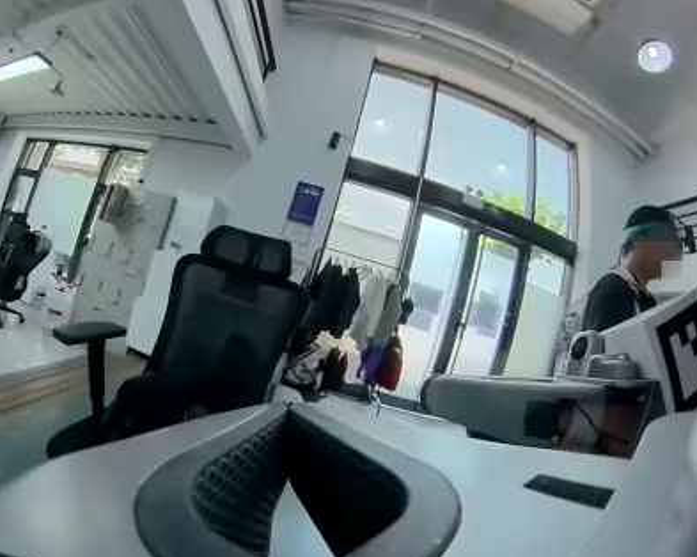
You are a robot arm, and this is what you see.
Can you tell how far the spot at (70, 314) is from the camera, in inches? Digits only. 76.4
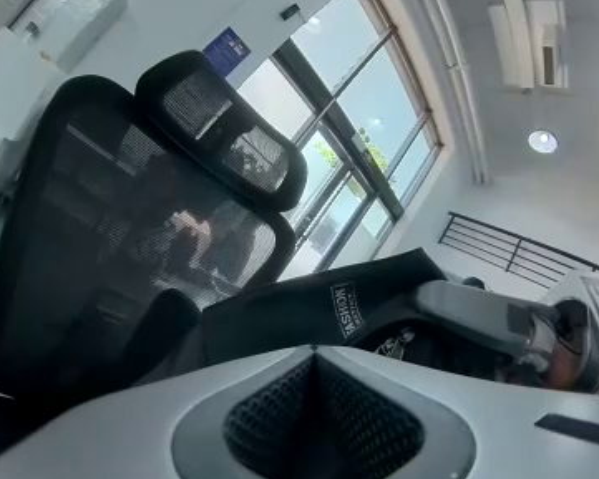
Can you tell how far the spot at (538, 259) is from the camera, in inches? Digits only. 129.1
